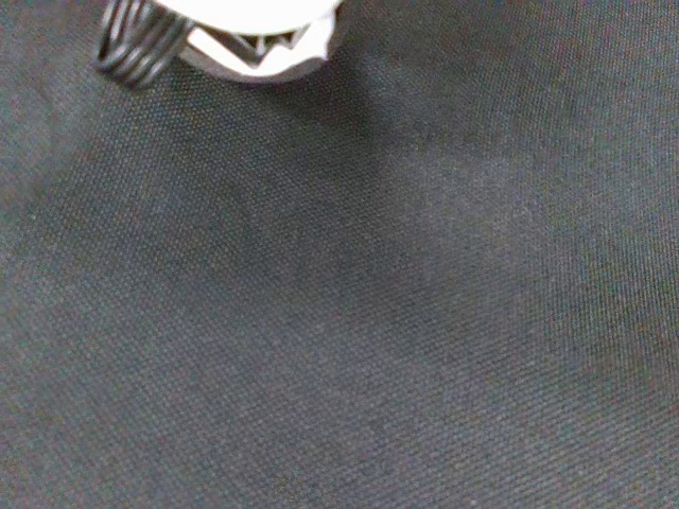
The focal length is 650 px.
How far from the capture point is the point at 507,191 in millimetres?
119

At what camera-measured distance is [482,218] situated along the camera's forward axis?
4.54 inches

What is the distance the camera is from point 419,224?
0.11m

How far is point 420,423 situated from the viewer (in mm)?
98

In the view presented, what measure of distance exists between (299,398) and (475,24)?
8.6cm

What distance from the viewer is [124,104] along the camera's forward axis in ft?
0.38

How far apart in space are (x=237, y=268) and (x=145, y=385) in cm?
2.3

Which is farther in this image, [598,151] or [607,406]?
[598,151]

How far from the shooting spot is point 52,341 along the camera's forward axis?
9.7cm

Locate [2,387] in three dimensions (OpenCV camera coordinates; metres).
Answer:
(-0.048, 0.019, 0.093)

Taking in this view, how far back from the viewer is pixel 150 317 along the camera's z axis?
0.10m

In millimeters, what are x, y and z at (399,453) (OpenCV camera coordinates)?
(8, 29, 96)

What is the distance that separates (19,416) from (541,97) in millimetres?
107

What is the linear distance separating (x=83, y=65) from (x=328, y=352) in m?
0.07

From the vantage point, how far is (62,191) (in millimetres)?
107

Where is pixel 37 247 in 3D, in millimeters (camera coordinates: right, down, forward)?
(-48, -1, 103)

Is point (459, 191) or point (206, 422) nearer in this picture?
point (206, 422)

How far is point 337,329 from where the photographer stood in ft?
0.34

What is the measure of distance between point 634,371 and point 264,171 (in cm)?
7.0

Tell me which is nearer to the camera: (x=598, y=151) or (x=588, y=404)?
(x=588, y=404)
